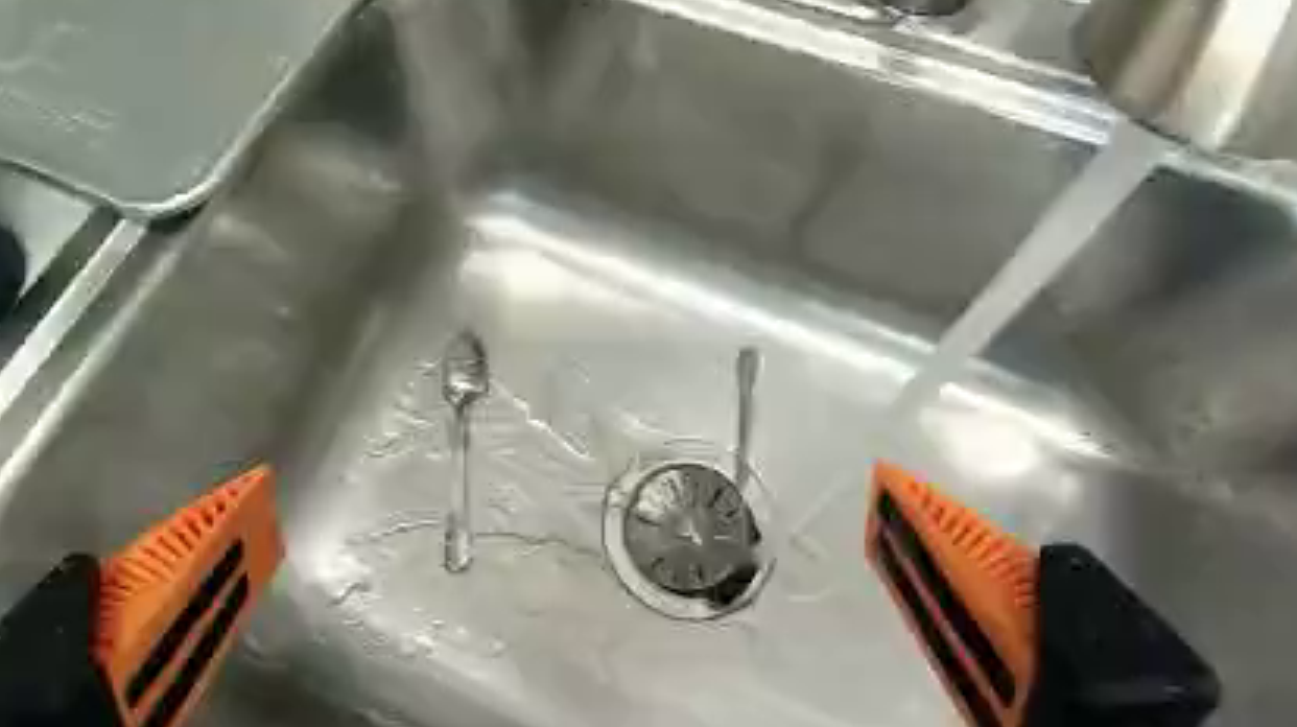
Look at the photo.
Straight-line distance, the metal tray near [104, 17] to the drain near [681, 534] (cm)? about 44.9 centimeters
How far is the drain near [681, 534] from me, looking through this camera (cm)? about 48.8 centimeters
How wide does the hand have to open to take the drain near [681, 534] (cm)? about 9.7 centimeters
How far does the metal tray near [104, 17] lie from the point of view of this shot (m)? about 0.387 meters
